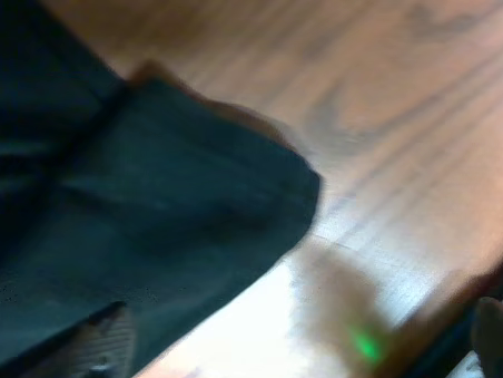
the black garment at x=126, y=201 vertical displacement from end effector boresight, wrist camera: 0.5 inches up
fingertips to the black garment along approach axis: 2.0 inches
required lateral move for the black garment: left
